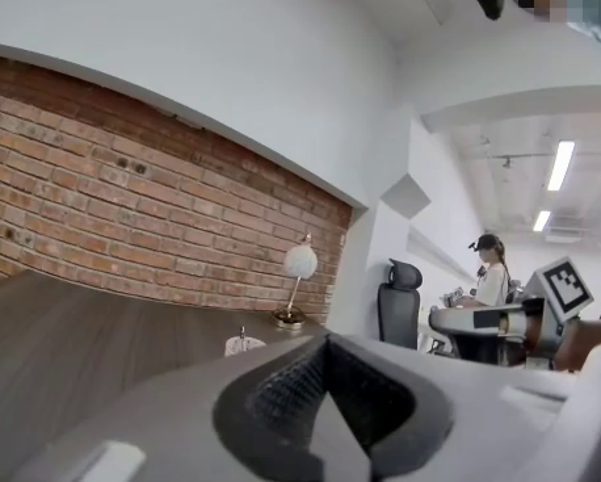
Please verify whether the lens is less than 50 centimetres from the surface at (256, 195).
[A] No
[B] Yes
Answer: A
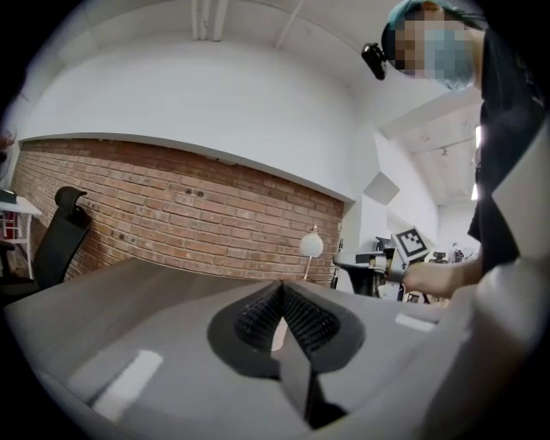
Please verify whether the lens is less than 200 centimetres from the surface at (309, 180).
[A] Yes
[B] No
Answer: A
